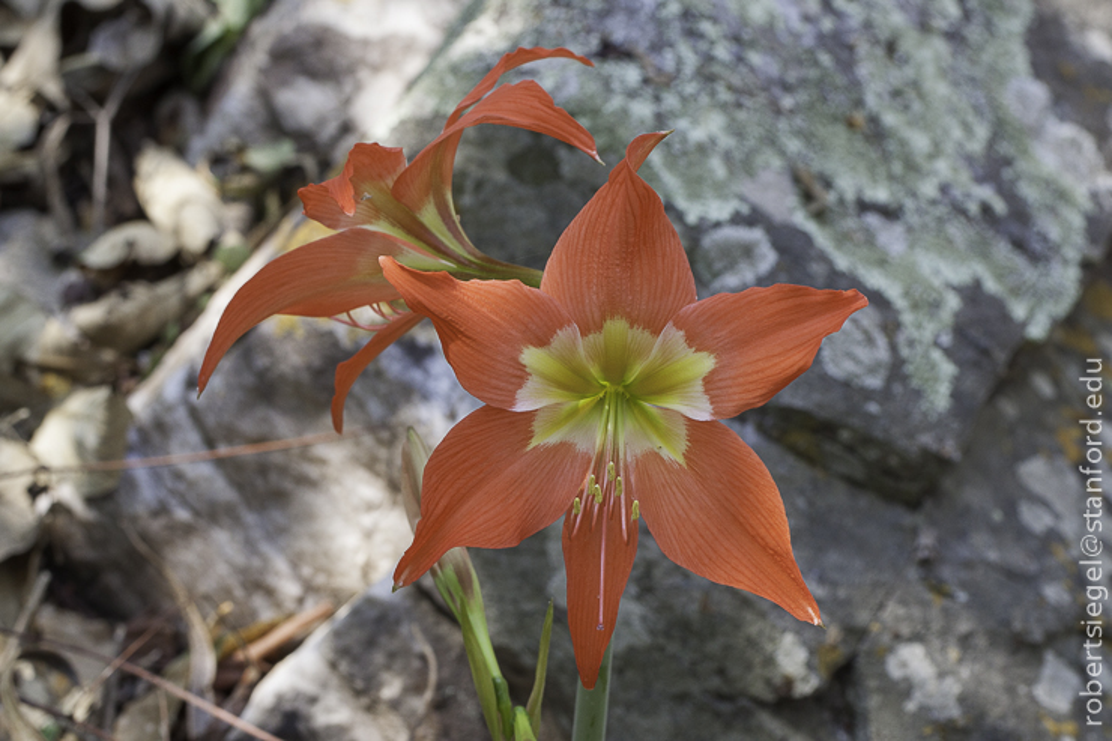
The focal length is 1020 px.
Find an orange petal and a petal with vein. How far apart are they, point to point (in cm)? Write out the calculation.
Orange petal: at (723, 517), depth ≈ 22.9 cm
Petal with vein: at (442, 149), depth ≈ 25.0 cm
Gap in the image plane ≈ 10.9 cm
Depth gap = 25.0 - 22.9 = 2.1 cm
Total distance = √(gap in the image plane² + depth gap²) = √(10.9² + 2.1²) = 11.1 cm
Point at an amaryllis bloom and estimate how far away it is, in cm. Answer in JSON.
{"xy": [616, 409], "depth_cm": 24.7}
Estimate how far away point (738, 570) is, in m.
0.227
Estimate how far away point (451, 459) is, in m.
0.225
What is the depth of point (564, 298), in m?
0.233
